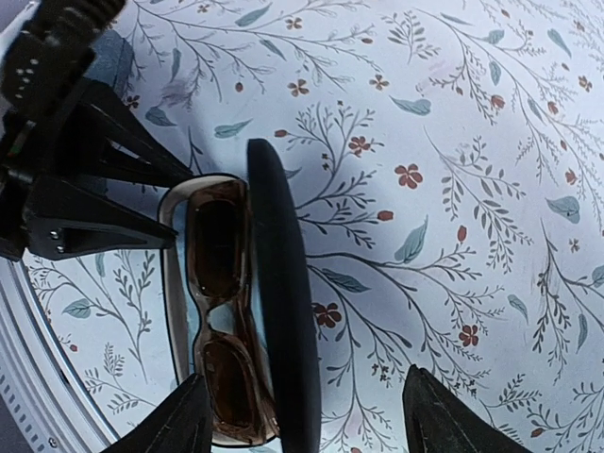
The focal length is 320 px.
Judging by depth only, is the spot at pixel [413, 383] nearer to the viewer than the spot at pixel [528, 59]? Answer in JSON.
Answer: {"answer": true}
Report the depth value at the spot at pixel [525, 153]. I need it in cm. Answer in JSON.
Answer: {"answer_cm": 18}
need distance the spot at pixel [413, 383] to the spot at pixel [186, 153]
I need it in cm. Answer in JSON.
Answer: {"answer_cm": 19}
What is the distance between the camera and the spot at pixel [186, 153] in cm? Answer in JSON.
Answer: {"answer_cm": 20}
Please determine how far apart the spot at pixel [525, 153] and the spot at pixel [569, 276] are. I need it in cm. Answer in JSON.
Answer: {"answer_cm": 9}
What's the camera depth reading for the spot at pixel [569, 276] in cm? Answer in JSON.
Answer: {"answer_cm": 17}
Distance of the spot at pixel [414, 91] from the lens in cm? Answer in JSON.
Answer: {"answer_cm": 20}
